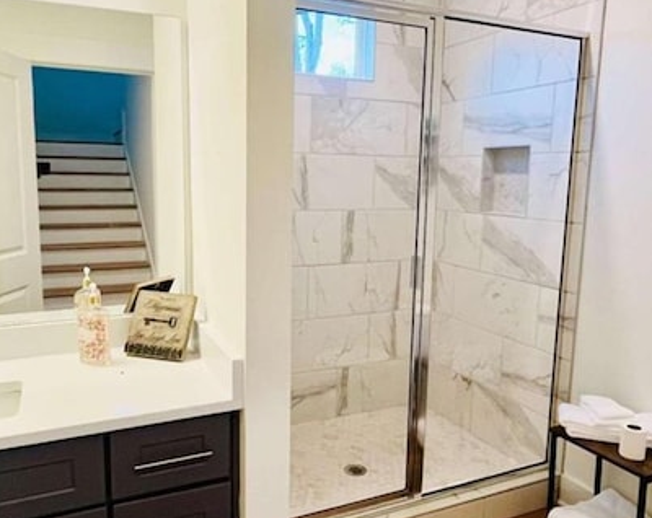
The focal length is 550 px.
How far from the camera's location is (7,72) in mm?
1755

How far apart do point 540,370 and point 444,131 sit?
1.35 metres

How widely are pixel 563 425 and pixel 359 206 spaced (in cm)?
152

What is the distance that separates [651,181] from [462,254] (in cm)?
112

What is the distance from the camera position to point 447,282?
3.16m

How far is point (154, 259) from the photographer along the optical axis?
6.59 feet

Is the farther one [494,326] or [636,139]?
[494,326]

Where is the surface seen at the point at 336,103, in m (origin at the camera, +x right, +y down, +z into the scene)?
(0.06, -0.84, 2.96)

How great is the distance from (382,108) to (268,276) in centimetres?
191

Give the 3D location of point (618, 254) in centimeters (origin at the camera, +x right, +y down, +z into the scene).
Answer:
(117, -2, 221)

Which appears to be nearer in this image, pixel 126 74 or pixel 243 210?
pixel 243 210

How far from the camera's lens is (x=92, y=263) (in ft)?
6.34

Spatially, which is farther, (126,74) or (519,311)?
(519,311)

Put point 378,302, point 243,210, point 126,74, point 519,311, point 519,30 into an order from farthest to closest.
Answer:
point 378,302, point 519,311, point 519,30, point 126,74, point 243,210

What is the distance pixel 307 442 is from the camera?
2969mm

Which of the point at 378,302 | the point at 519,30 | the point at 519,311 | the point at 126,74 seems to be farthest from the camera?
the point at 378,302

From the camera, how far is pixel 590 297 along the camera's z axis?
2.34m

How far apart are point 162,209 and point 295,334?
4.27ft

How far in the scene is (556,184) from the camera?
8.23 feet

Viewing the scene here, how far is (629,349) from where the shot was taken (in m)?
2.19

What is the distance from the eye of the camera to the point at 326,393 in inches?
125

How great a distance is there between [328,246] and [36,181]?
5.16ft

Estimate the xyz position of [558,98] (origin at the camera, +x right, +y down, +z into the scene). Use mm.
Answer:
(1047, -725, 2487)
